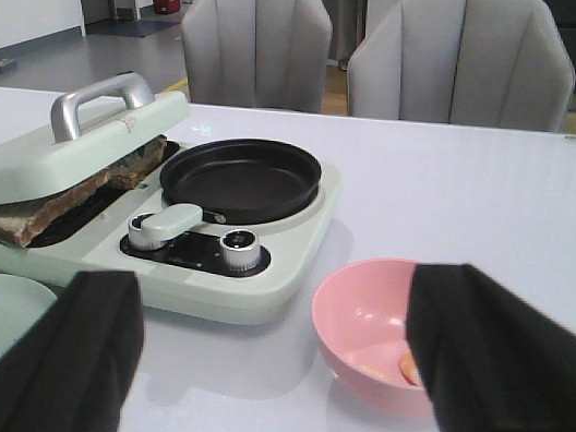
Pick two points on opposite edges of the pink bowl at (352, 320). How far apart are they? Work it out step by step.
Real size ≈ 11.3 cm
Edge pixels: (361, 261), (376, 409)
Size in pixels = √((376 - 361)² + (409 - 261)²) = 149 px
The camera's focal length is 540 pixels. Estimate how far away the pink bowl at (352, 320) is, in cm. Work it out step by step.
Depth = focal length · real size / size in pixels = 540 · 11.3 / 149 = 41.0 cm
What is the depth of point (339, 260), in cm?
53.3
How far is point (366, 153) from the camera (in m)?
0.78
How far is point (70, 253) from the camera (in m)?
0.45
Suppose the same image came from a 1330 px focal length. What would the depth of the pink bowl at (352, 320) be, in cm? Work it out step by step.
Depth = focal length · real size / size in pixels = 1330 · 11.3 / 149 = 100.9 cm
